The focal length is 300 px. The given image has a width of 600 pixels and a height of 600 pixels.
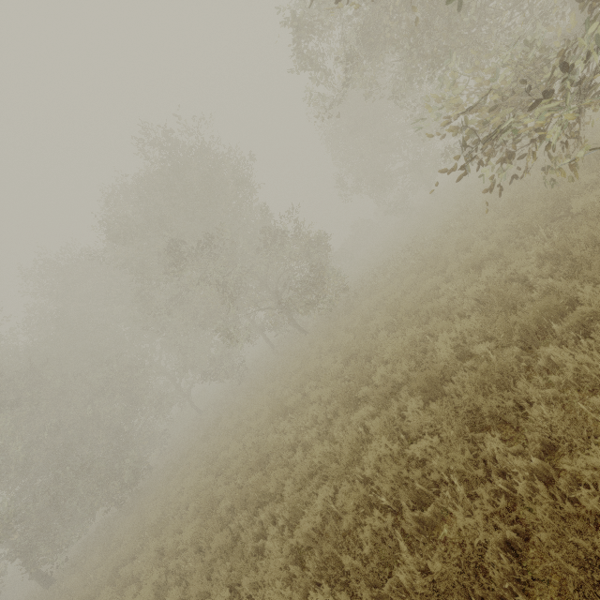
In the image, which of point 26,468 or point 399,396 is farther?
point 26,468

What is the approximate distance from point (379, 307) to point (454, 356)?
6.26 meters

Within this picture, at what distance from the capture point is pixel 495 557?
9.35 feet

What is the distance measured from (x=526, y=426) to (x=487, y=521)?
118cm

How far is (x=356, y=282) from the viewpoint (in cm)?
1992

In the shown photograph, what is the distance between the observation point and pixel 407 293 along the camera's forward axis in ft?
35.0

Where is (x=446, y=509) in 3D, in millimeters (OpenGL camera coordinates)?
(1873, -2675, -3830)

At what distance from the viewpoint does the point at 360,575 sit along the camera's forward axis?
3.61m

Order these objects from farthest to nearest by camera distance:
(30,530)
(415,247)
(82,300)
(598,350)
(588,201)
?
(82,300)
(30,530)
(415,247)
(588,201)
(598,350)

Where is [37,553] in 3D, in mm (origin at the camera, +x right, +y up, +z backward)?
(-12938, -12521, -14812)

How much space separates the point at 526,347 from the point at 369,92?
1224 centimetres

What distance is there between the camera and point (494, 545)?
2873 millimetres

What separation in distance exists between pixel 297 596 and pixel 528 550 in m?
2.92

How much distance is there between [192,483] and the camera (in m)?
11.3

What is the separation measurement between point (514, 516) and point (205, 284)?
48.7 ft

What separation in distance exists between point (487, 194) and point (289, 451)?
12.4 meters

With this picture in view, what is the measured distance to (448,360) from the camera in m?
5.42

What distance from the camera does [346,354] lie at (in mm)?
9969

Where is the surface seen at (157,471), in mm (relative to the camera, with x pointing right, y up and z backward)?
(-10015, -11985, -21016)

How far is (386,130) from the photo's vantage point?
2214 cm

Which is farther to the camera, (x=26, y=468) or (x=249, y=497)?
(x=26, y=468)

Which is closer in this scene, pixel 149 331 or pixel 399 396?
pixel 399 396

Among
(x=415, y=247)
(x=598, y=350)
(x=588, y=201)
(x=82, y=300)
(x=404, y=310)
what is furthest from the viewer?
(x=82, y=300)
